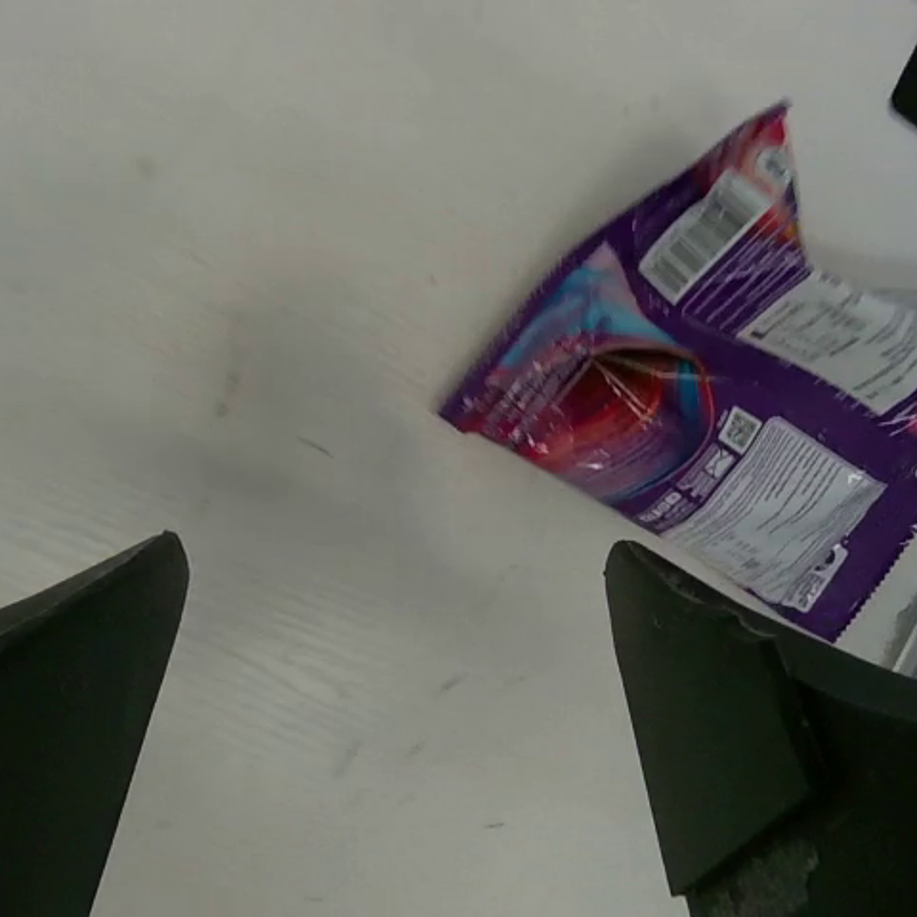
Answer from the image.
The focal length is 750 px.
Q: Which way is the purple-and-white packet at (776, 415) from the fingertips, left or right, and how far? No need to be exact.
A: The left/right gap between the gripper fingers and the purple-and-white packet at (776, 415) measures 12 cm right.
Q: Compute the distance along the gripper's forward axis from the finger tips to the purple-and-white packet at (776, 415). No need to be exact.
A: The fingertips would draw level with the purple-and-white packet at (776, 415) after a forward move of 8 cm.
